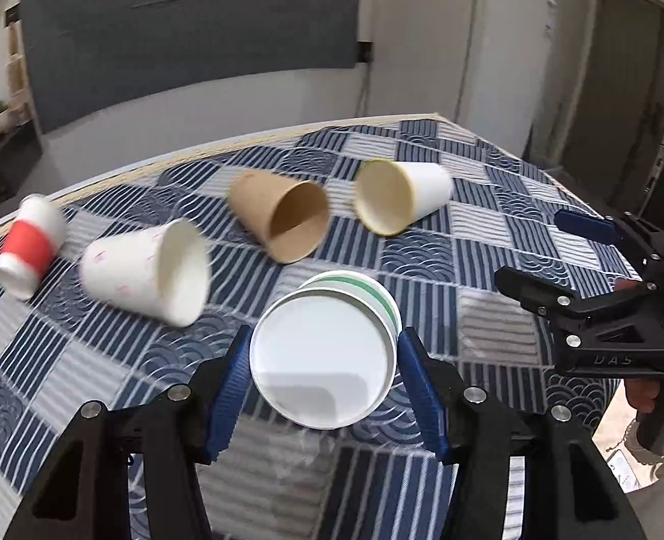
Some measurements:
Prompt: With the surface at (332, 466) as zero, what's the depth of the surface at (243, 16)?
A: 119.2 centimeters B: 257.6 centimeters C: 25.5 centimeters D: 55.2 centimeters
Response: D: 55.2 centimeters

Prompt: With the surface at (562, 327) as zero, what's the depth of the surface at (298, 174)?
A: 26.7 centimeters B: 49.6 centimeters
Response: A: 26.7 centimeters

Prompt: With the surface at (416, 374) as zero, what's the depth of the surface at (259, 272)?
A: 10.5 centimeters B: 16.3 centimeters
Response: B: 16.3 centimeters

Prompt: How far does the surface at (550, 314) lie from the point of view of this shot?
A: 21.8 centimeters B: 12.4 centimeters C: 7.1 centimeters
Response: B: 12.4 centimeters

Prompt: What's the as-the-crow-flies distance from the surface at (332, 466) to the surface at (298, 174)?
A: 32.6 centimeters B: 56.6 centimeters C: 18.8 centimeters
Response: A: 32.6 centimeters

